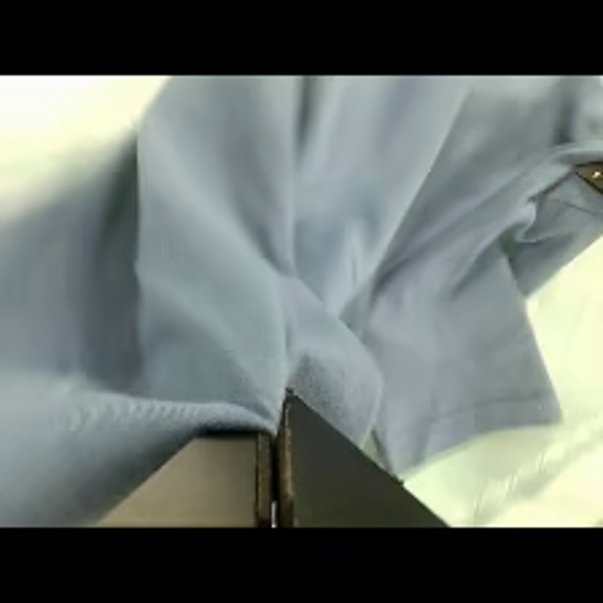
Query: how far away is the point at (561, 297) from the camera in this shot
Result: Estimated at 471mm.
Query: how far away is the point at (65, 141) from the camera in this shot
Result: Estimated at 270mm.
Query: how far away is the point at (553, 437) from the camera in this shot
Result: Estimated at 465mm.
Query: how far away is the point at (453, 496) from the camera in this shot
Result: Estimated at 405mm.
